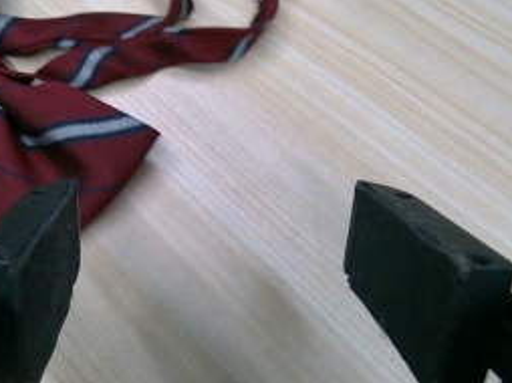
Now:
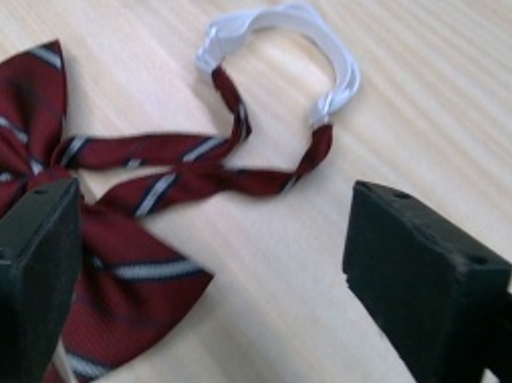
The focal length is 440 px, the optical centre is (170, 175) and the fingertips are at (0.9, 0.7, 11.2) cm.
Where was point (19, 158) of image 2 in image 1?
out of view
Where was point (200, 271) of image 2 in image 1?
[143, 126]
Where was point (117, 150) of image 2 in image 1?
[48, 29]
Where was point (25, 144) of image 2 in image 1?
out of view
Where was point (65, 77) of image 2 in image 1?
out of view
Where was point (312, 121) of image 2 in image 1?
out of view
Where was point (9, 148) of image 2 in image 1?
out of view
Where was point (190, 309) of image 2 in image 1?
[135, 170]
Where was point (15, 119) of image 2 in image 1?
out of view
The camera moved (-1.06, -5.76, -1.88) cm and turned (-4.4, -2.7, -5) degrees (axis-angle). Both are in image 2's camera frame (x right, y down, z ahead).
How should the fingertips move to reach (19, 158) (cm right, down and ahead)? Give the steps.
Match in image 1: out of view, so can't triangulate
Depth by eye ~ 16.1 cm
Right of the camera = (x - centre x) * depth / focal length = (19 - 170) * 16.1 / 440 = -5.5 cm
Down from the camera = (y - centre y) * depth / focal length = (158 - 175) * 16.1 / 440 = -0.6 cm
From the fingertips = (right, down, depth) - fingertips = (-5.5, -0.6, 16.1) - (0.9, 0.7, 11.2) = (-6.4, -1.3, 4.9) cm
Between the fingers? no
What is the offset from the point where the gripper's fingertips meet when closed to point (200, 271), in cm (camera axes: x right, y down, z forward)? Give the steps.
Match in image 1: (143, 126)
Lens distortion: small
Corrected for the turn = (143, 126) rotated by (4.4, 2.7, 5) degrees = (169, 90)
Parallax in y = 90 - 271 = -181 px
Pixels from centre = 90 - 175 = -85 px
Depth = (focal length * move down - pixels from centre * move ahead) / parallax = (440 * (-5.76) - (-85) * (-1.88)) / (-181) = (-2534.4 - 159.8) / (-181) = -2694.2 / (-181) = 14.9 cm
Right of the camera = (x - centre x) * depth / focal length = (200 - 170) * 14.9 / 440 = 1.0 cm
Down from the camera = (y - centre y) * depth / focal length = (271 - 175) * 14.9 / 440 = 3.3 cm
From the fingertips = (right, down, depth) - fingertips = (1.0, 3.3, 14.9) - (0.9, 0.7, 11.2) = (0.1, 2.6, 3.7) cm
Between the fingers? no
